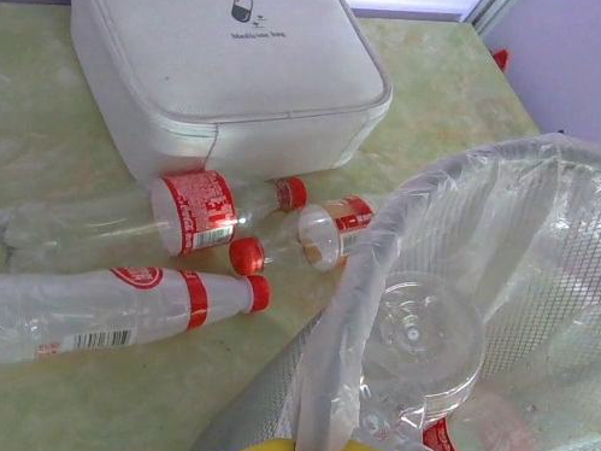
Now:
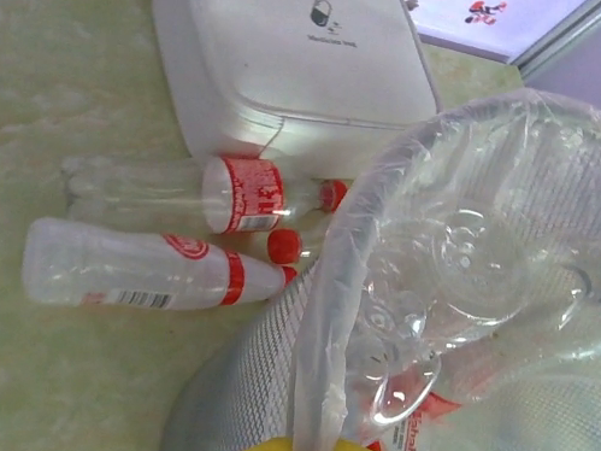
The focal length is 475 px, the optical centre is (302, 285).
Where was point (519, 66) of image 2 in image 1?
[473, 22]
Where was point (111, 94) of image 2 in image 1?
[43, 135]
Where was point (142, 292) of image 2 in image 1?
[99, 333]
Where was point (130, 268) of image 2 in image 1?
[80, 311]
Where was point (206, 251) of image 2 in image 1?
[160, 277]
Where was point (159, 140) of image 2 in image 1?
[101, 172]
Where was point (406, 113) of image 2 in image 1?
[350, 94]
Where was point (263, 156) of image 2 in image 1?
[207, 167]
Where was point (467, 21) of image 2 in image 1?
out of view
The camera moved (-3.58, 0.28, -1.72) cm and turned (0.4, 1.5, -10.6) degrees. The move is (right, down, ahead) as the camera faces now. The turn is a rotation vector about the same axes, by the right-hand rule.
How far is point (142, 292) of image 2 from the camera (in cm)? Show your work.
In image 1: (99, 333)
Lens distortion: small
With the camera's turn undone = (99, 333) rotated by (-0.4, -1.5, 10.6) degrees = (78, 297)
Parallax in x = 78 - 142 = -64 px
Pixels from centre = 78 - 302 = -224 px
Depth = (focal length × move right - pixels from centre × move ahead) / parallax = (475 × (-3.58) - (-224) × (-1.72)) / (-64) = (-1700.5 - 385.28) / (-64) = -2085.78 / (-64) = 32.6 cm
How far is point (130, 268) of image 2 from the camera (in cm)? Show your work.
In image 1: (80, 311)
Lens distortion: small
With the camera's turn undone = (80, 311) rotated by (-0.4, -1.5, 10.6) degrees = (63, 272)
Parallax in x = 63 - 130 = -67 px
Pixels from centre = 63 - 302 = -239 px
Depth = (focal length × move right - pixels from centre × move ahead) / parallax = (475 × (-3.58) - (-239) × (-1.72)) / (-67) = (-1700.5 - 411.08) / (-67) = -2111.58 / (-67) = 31.5 cm
